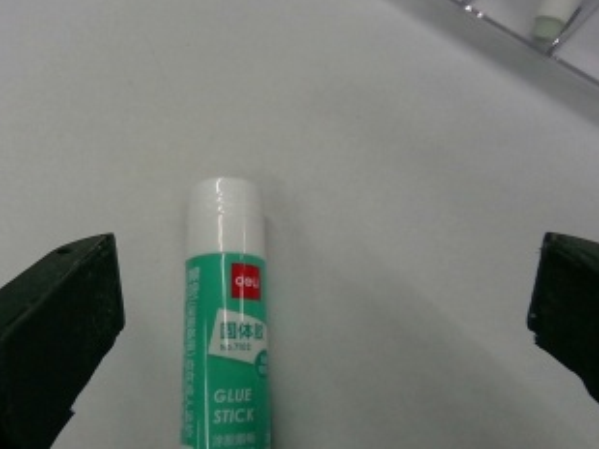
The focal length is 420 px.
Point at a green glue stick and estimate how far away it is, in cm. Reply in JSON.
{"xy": [225, 415], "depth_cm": 10.7}
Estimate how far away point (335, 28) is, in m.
0.186
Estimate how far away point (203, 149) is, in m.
0.167
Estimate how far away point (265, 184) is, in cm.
15.9
